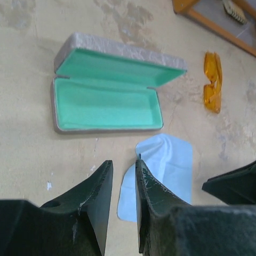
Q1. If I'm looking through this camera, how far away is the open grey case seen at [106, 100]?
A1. 0.286 meters

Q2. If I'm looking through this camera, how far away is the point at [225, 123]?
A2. 0.452 meters

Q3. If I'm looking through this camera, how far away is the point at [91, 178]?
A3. 0.104 meters

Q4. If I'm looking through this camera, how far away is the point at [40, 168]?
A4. 0.222 meters

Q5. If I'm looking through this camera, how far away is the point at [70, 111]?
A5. 0.253 meters

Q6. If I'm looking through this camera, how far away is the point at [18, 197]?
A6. 0.205 meters

